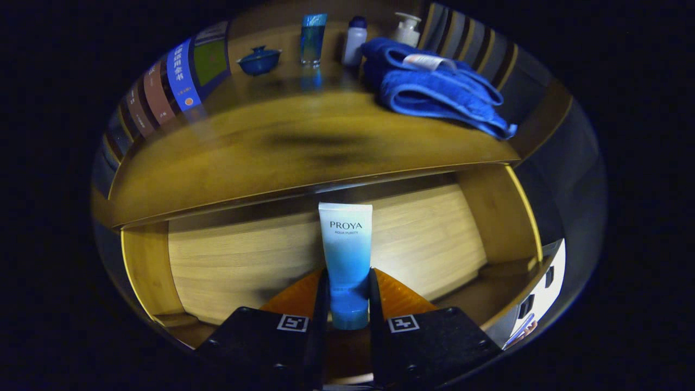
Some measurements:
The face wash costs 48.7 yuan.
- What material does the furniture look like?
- Brown wood.
- Which is the more faraway one, the surface at 301,177 or the surface at 237,226? Use a full sentence.
- Of the surface at 301,177 and the surface at 237,226, the more distant from the viewpoint is the surface at 237,226.
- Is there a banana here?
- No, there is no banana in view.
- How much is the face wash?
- 48.7 yuan.
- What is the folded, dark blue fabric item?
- It looks like a folded towel.
